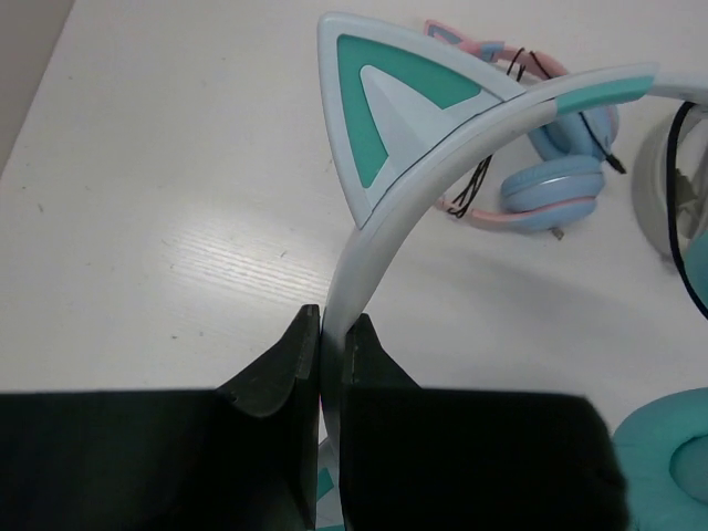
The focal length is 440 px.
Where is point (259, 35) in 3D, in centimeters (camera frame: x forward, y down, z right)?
(44.9, -24.3, -9.8)

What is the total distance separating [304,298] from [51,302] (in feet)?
0.799

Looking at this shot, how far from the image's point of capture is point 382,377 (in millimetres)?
84

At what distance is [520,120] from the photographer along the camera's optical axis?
0.105 m

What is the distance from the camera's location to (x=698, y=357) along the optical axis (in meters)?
0.442

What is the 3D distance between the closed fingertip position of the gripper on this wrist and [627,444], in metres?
0.115

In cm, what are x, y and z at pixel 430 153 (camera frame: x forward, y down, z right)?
(11.0, -2.9, 1.9)

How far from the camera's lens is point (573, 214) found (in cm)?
38.1

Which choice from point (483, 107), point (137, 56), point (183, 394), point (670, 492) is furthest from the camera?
point (137, 56)

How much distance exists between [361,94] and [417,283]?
1.106 ft

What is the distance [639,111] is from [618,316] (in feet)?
0.734

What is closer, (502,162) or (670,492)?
(670,492)

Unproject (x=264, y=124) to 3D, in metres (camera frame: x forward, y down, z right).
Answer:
(0.441, -0.147, -0.091)

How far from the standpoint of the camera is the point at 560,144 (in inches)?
16.21

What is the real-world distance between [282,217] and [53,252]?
0.736 ft

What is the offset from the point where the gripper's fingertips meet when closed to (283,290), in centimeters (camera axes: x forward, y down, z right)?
(27.8, 0.4, -6.3)

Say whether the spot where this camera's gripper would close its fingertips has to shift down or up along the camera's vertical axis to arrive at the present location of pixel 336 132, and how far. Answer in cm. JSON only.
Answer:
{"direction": "up", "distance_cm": 5.2}

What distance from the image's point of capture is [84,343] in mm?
412

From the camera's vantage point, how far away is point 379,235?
11.5 centimetres

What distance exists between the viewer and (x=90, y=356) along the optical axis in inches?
16.21

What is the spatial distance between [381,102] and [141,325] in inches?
15.21

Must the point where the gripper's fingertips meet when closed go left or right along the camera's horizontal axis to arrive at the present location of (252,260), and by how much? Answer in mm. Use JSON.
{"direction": "left", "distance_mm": 94}

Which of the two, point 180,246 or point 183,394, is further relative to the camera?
point 180,246

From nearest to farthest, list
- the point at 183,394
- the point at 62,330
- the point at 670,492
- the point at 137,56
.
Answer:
the point at 183,394
the point at 670,492
the point at 62,330
the point at 137,56

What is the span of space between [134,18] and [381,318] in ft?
1.307

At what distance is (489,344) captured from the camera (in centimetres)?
43.3

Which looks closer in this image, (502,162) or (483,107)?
(483,107)
